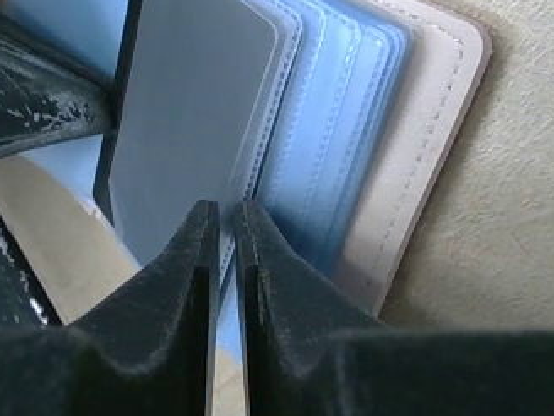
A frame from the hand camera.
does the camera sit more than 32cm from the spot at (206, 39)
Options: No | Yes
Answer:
No
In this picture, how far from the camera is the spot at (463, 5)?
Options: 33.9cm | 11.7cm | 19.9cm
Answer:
11.7cm
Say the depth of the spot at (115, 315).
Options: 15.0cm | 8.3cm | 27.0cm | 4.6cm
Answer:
8.3cm
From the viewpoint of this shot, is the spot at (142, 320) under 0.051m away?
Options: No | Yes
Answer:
No
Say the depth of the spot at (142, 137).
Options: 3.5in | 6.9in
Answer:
6.9in
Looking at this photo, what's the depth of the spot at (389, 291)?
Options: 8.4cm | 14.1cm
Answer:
14.1cm
